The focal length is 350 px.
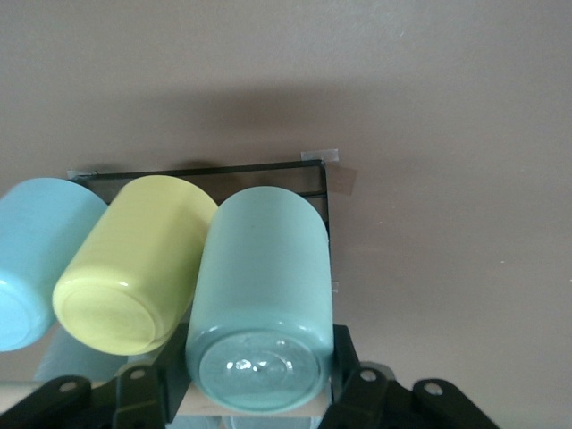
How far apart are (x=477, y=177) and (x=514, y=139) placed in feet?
0.125

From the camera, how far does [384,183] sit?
0.292 meters

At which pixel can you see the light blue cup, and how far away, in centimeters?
(35, 259), 17.2 centimeters

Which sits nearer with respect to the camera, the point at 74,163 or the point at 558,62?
the point at 558,62

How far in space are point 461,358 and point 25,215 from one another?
0.407 m

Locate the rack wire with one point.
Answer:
(223, 171)

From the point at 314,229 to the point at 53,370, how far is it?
203 mm

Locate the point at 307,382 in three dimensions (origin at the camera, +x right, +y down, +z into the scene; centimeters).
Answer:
(0.8, 6.4, 13.3)

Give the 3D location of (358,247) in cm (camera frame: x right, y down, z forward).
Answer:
(6.5, 2.9, 31.9)

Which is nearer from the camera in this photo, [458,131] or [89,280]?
[89,280]

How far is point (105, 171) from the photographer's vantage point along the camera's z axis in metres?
0.302

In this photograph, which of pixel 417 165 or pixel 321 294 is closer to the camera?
pixel 321 294

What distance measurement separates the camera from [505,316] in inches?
13.48

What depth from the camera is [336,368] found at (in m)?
0.131

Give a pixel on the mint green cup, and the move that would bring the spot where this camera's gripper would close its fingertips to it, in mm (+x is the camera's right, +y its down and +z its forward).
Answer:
(259, 295), offset (0, -30, -35)

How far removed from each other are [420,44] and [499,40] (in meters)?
0.054

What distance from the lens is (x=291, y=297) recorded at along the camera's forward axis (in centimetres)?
13.1

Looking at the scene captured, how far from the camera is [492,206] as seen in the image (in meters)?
0.295

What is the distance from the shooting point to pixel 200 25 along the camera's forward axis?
0.249 metres

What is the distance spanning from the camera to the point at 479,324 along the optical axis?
1.142 feet
